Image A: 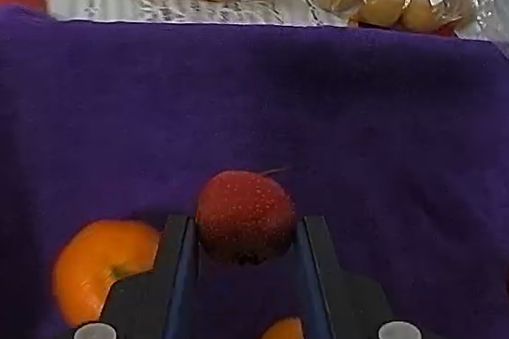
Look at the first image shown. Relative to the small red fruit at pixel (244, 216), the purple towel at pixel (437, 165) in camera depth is farther.
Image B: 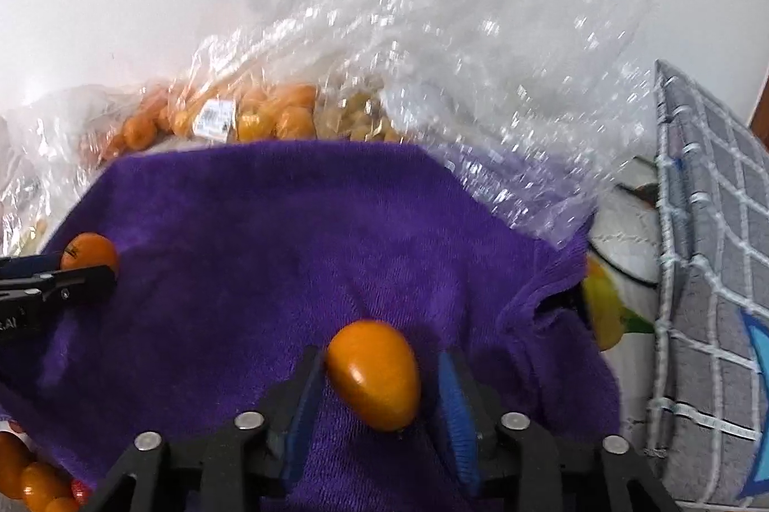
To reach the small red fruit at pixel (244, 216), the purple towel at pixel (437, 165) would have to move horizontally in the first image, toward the left.
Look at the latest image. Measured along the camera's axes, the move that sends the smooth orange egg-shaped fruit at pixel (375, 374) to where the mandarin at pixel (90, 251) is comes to 0.171 m left, 0.043 m up and 0.047 m forward.
